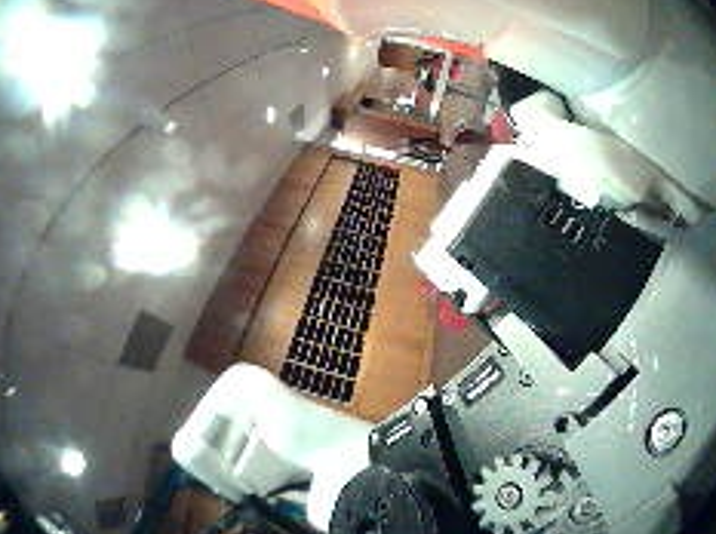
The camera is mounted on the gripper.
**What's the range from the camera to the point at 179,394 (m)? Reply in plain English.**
The estimated depth of the point at 179,394 from the camera is 2.40 m.

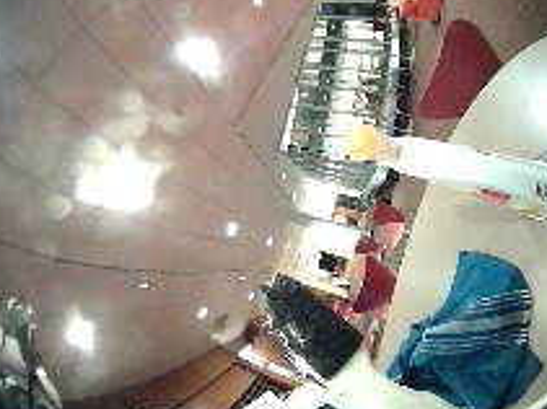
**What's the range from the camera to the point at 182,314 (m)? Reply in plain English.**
The estimated depth of the point at 182,314 from the camera is 3.17 m.

